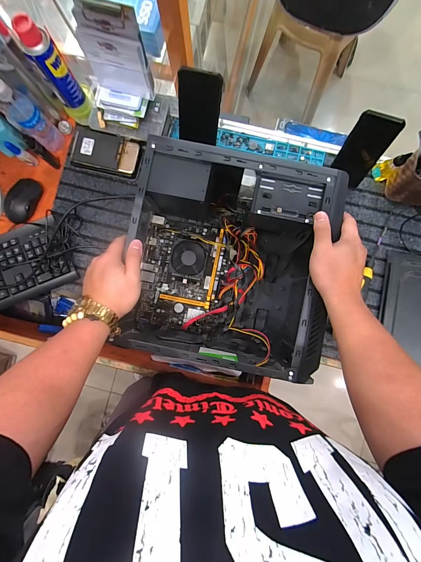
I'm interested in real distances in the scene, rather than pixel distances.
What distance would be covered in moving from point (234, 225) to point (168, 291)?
0.194m

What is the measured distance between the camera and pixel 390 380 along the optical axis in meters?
0.331

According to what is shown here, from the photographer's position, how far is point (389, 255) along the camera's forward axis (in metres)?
0.618

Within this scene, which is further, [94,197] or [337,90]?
[337,90]

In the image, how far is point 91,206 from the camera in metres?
0.641

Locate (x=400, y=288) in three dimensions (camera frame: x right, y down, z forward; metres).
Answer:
(0.408, 0.016, 0.613)

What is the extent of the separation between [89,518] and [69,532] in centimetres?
1.3

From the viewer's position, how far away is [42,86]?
570mm

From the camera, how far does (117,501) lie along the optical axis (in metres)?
0.210

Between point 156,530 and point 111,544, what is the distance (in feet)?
0.095

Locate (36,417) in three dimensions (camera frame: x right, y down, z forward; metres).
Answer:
(-0.174, 0.137, 0.285)

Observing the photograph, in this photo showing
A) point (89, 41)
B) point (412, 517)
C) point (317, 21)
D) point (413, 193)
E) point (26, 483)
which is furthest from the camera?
point (317, 21)

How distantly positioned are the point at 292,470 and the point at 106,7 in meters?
0.641

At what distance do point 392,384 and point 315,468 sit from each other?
0.134m

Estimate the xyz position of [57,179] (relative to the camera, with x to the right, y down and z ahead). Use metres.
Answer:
(-0.350, -0.233, 0.655)

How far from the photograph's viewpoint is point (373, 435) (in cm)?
33.2

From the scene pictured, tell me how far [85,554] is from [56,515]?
4.7cm

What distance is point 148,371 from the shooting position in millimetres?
623

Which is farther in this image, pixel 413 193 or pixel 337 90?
pixel 337 90

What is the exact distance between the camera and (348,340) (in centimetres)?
38.1

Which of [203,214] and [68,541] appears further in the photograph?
[203,214]

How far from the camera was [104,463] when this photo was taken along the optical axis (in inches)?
9.94

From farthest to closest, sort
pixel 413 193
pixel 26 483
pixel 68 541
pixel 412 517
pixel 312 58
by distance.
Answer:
pixel 312 58, pixel 413 193, pixel 26 483, pixel 412 517, pixel 68 541
